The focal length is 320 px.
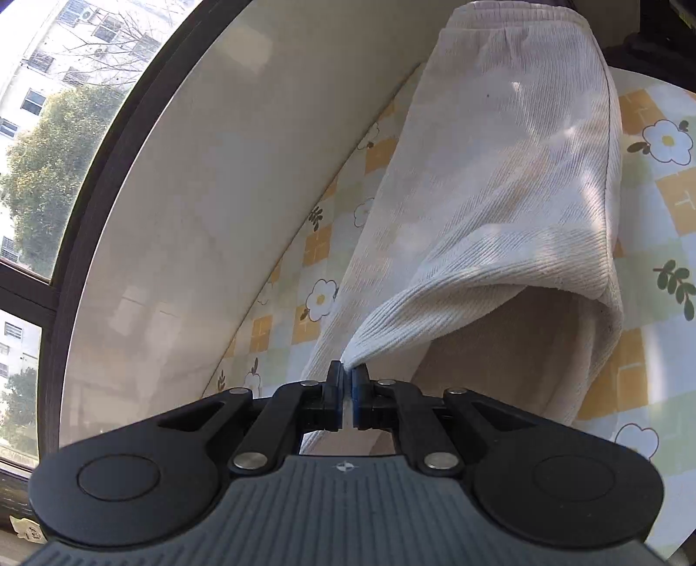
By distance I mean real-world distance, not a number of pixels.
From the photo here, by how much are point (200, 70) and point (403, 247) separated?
1.060ft

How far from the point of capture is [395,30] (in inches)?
15.07

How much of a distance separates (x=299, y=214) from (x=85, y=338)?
39.3 cm

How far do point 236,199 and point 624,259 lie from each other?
43.9cm

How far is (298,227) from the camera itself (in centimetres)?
48.6

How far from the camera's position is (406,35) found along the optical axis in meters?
0.393

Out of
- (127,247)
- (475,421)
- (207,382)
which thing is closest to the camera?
(475,421)

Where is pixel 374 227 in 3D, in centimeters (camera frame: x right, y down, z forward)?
(2.7, -6.1, 31.8)

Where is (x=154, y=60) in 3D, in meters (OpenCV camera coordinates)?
(-0.309, -0.367, 0.357)

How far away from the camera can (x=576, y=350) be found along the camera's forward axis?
17.3 centimetres

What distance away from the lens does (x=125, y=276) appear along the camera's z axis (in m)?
0.378

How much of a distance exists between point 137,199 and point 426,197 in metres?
0.347

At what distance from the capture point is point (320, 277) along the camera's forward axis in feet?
1.335

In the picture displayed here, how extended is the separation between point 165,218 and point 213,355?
0.253m

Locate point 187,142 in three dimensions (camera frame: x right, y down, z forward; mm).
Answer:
(-199, -183, 342)

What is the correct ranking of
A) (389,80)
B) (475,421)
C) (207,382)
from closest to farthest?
(475,421) < (389,80) < (207,382)

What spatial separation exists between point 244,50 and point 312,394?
41.2 cm

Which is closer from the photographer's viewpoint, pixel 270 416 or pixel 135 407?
pixel 270 416

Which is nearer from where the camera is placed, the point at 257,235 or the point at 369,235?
the point at 369,235

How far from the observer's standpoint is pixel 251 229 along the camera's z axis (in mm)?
450

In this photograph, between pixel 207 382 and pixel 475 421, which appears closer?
pixel 475 421

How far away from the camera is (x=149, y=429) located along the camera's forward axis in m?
0.059

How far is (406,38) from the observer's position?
0.397 m
